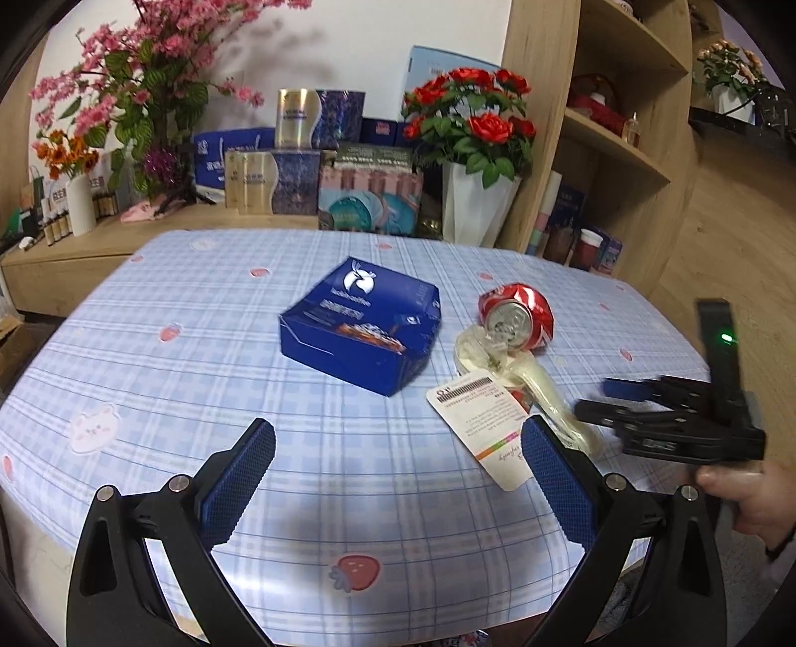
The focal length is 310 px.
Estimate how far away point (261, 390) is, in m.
0.237
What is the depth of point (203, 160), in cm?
65.5
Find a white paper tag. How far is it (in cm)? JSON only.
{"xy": [483, 423], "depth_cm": 22.3}
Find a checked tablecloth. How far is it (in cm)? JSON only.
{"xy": [199, 378], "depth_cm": 23.2}
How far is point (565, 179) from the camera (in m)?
0.817
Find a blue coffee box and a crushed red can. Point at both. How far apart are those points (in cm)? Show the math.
Blue coffee box: at (363, 324), depth ≈ 31.0 cm
Crushed red can: at (518, 316), depth ≈ 29.6 cm
Difference across the image ≈ 15.8 cm
Depth difference = 31.0 − 29.6 = 1.4 cm
Distance = √(difference across the image² + depth difference²) = √(15.8² + 1.4²) = 15.9 cm
